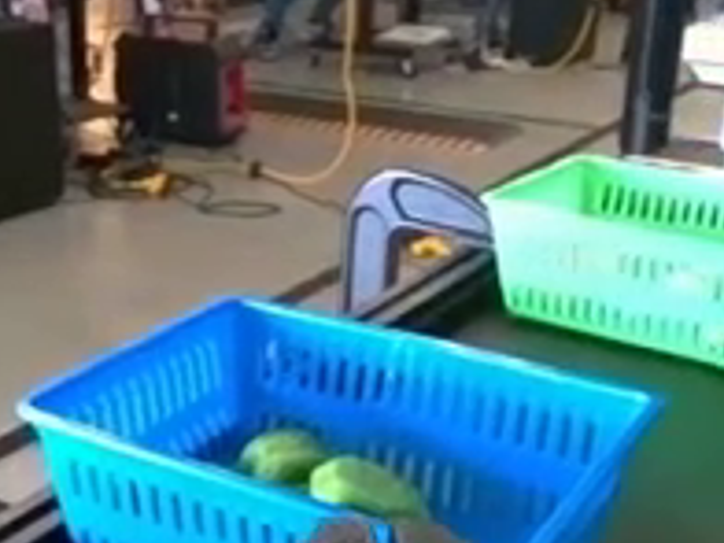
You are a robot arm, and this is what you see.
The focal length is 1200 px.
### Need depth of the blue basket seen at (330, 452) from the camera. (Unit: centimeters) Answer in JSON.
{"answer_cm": 37.9}

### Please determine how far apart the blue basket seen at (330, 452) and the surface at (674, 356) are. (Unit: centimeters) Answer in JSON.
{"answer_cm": 21.0}

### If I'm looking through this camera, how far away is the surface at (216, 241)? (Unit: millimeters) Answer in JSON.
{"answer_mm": 3627}

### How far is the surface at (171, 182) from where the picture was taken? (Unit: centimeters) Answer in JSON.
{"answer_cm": 415.3}

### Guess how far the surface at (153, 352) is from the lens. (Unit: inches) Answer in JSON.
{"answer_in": 14.8}

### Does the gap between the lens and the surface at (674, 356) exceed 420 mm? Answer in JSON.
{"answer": true}

